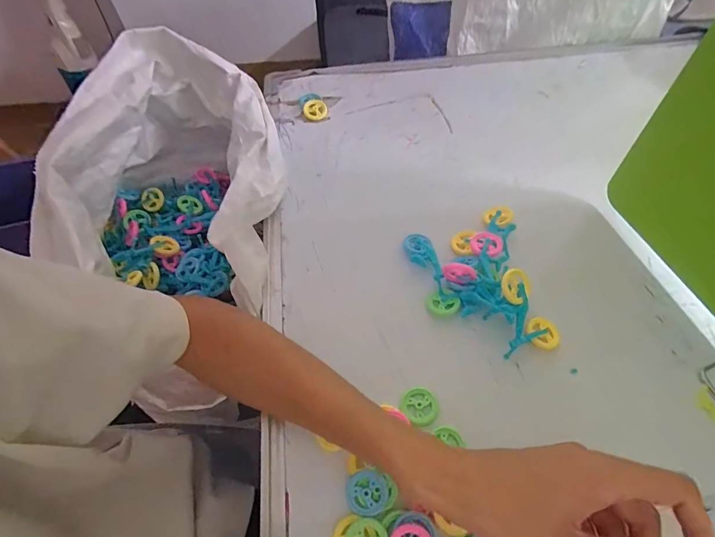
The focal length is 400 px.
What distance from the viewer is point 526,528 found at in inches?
7.52

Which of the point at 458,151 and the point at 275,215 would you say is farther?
the point at 458,151

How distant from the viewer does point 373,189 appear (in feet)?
1.519

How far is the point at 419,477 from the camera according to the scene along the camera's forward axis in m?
0.213

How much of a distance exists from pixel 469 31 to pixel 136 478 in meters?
0.692

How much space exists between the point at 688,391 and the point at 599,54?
1.632ft

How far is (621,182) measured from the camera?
15.48 inches

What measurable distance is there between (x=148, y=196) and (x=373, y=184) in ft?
0.944

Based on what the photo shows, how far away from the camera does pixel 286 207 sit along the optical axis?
0.439 metres

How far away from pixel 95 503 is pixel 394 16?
69.5 cm

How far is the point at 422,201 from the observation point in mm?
455

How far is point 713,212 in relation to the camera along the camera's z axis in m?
0.384

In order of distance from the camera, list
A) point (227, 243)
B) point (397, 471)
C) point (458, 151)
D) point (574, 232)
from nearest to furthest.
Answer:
1. point (397, 471)
2. point (227, 243)
3. point (574, 232)
4. point (458, 151)

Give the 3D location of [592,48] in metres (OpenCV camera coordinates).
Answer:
(0.343, -0.321, 0.591)

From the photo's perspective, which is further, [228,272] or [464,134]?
[464,134]

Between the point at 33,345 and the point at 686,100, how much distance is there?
496 mm

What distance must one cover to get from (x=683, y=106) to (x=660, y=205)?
3.84 inches

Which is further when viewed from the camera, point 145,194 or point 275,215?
point 145,194

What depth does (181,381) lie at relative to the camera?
0.372 metres

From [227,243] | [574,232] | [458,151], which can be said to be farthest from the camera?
[458,151]

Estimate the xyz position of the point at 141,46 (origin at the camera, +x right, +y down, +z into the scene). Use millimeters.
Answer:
(-244, -251, 475)

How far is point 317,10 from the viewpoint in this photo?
126.3cm

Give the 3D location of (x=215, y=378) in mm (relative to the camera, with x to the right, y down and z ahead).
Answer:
(-106, 82, 299)
